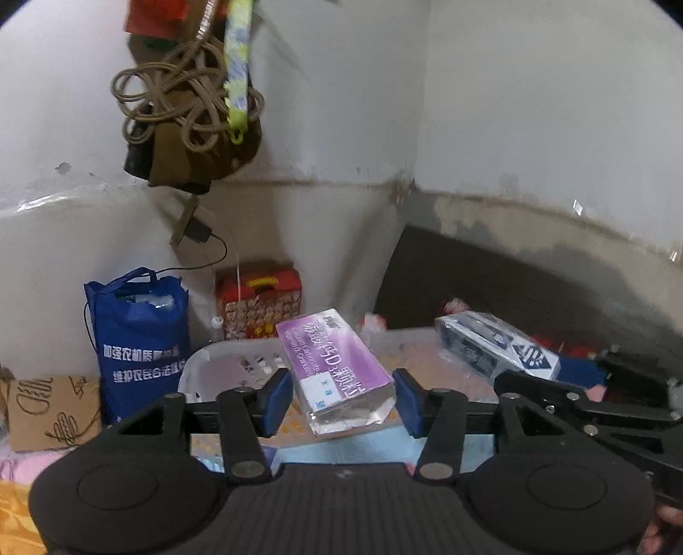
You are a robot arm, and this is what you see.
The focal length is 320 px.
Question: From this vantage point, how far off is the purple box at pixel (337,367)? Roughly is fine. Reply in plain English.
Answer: From the viewpoint of this photo, the purple box at pixel (337,367) is 0.14 m away.

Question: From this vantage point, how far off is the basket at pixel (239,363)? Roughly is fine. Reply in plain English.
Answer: From the viewpoint of this photo, the basket at pixel (239,363) is 0.29 m away.

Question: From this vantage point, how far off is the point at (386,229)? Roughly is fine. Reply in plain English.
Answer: From the viewpoint of this photo, the point at (386,229) is 1.22 m away.

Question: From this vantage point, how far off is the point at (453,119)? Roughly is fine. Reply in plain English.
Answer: From the viewpoint of this photo, the point at (453,119) is 1.00 m away.

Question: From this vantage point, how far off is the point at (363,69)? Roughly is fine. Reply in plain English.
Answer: From the viewpoint of this photo, the point at (363,69) is 0.87 m away.

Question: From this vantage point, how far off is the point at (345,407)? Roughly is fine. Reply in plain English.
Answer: From the viewpoint of this photo, the point at (345,407) is 0.13 m away.

